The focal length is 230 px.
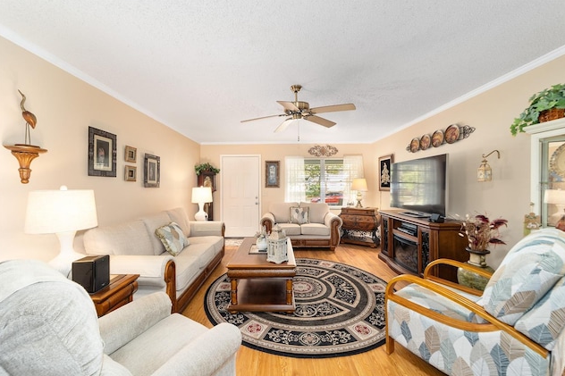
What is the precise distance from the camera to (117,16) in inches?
57.6

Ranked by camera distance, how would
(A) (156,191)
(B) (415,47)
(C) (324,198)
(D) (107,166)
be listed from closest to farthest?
(B) (415,47) < (D) (107,166) < (A) (156,191) < (C) (324,198)

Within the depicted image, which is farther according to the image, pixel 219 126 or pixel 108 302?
pixel 219 126

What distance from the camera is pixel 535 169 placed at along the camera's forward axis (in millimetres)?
1775

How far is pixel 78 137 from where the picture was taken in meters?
2.20

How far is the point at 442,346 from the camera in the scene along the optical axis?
1.41 metres

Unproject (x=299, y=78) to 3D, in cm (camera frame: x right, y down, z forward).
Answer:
(18, -112, 228)

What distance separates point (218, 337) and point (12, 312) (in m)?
0.75

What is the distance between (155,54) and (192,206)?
3621 millimetres

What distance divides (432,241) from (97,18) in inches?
143

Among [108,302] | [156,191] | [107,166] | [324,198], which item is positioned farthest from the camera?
[324,198]

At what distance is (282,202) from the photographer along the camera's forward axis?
17.9 feet

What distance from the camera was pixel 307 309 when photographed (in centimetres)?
235

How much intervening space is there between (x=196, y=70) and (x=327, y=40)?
123 cm

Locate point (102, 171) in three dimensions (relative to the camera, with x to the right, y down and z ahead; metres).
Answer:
(-1.98, -0.18, 2.48)

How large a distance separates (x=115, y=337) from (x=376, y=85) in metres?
3.00

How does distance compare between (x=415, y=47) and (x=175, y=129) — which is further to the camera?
(x=175, y=129)

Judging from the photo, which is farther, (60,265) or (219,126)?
(219,126)

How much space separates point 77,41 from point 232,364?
2.49 metres

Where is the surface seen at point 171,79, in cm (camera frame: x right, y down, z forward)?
(-114, -112, 231)

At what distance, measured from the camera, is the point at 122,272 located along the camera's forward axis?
194 cm

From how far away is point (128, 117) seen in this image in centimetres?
291

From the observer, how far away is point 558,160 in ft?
5.44
